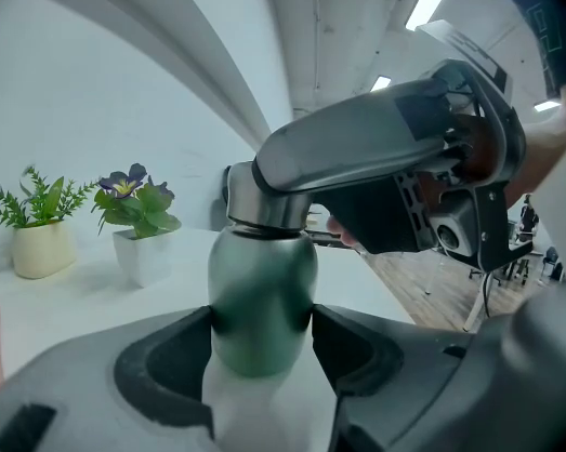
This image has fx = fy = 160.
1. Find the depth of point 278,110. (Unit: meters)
1.573 meters.
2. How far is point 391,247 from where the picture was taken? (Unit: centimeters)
12.3 centimeters.
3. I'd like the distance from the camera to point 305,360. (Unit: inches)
4.2 inches.
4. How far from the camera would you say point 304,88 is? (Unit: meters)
2.547 meters.
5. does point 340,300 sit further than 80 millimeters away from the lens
Yes.
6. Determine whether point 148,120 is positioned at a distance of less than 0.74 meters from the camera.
Yes.
